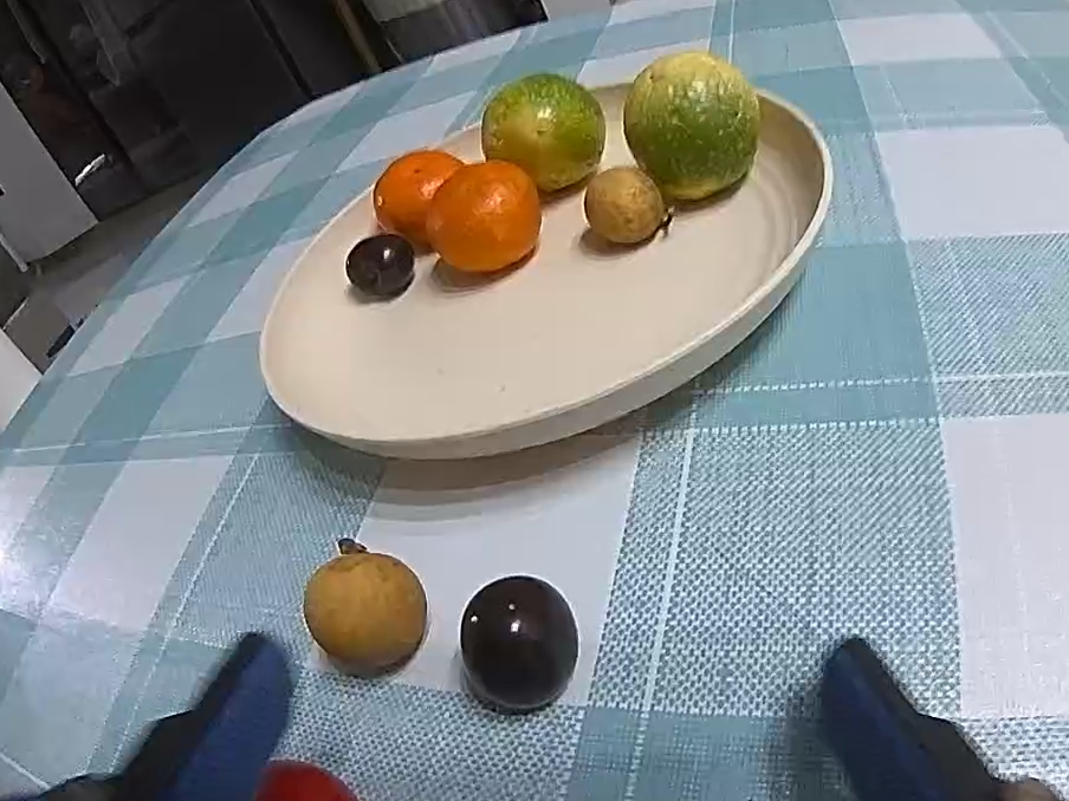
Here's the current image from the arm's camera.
Which half of the picture would contain the brown round fruit at (365, 606), right or left, after a flip that keeps the top and bottom edges where they are? Return JSON.
=> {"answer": "right"}
If a grasp were aimed at the exact centre of this view, on which side of the brown round fruit at (365, 606) would the gripper close, left or right? Return JSON.
=> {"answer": "right"}
